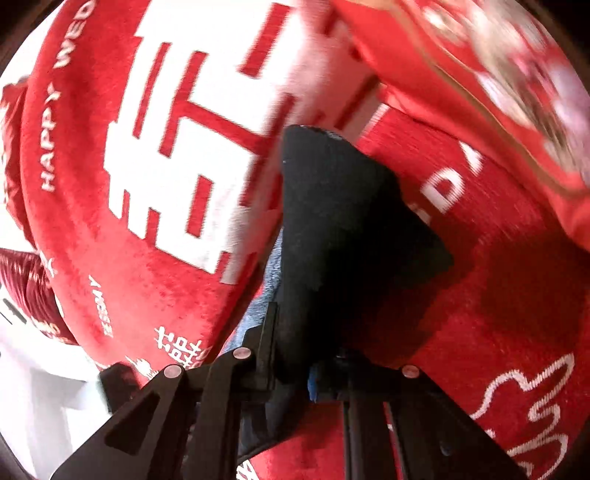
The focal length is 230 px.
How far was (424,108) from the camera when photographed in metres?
0.122

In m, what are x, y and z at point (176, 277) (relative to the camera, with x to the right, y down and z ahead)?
(-0.163, 0.040, 0.295)

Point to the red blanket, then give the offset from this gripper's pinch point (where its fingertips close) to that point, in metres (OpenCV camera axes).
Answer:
[147,258], offset (-0.209, -0.024, 0.155)

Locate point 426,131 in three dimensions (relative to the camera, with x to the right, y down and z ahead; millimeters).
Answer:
(110, -95, 141)

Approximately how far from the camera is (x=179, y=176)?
21.1 centimetres

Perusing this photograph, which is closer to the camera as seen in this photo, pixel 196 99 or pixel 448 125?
pixel 448 125

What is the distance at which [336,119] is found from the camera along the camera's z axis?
20.1 centimetres

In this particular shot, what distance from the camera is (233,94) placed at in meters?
0.164

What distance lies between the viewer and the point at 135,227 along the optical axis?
25.8 cm

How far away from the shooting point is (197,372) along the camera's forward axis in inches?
2.67

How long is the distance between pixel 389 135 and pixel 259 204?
149mm

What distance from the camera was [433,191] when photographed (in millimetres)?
137

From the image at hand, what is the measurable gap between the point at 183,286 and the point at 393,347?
0.284 meters

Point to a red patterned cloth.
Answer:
(498,74)

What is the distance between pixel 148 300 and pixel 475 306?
1.435 ft

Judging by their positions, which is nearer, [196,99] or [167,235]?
[196,99]

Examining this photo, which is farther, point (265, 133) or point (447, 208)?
point (265, 133)

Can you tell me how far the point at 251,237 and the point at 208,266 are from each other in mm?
71

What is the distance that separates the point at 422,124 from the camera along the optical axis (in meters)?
0.144

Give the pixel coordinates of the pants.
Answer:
(342, 221)
